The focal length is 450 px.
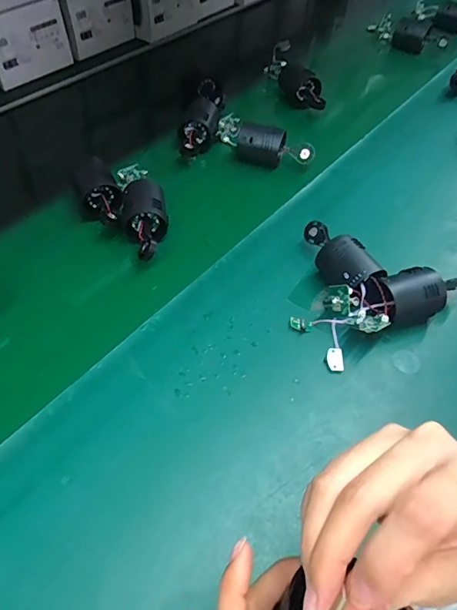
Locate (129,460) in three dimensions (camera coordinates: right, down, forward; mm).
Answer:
(-90, 141, 404)

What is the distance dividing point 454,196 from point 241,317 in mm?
393

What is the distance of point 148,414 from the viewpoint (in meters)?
0.43

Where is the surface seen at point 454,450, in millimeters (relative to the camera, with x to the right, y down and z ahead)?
(92, 59, 181)

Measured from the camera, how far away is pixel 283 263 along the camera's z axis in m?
0.58

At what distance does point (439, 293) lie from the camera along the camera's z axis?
48.2 centimetres

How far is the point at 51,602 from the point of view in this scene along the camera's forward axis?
1.105 feet

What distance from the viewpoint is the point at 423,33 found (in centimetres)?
102.4

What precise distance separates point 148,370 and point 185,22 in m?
0.93

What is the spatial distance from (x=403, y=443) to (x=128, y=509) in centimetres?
27.5

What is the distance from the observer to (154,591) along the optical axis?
1.137ft

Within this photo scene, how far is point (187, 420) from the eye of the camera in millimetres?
429

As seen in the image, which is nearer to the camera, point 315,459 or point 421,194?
point 315,459

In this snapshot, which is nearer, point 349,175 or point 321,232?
point 321,232

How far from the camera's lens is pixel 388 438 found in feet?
0.66

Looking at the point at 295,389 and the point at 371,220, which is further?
the point at 371,220

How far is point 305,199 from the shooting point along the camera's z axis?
2.101 ft

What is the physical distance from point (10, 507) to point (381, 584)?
1.102ft

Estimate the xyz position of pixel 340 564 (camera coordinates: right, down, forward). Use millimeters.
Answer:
(43, 99, 169)

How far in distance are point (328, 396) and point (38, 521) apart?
0.939 ft

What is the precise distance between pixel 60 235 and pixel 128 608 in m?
0.49

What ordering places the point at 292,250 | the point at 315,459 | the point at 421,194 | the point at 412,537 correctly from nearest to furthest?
the point at 412,537 → the point at 315,459 → the point at 292,250 → the point at 421,194

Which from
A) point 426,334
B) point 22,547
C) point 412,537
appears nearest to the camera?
point 412,537
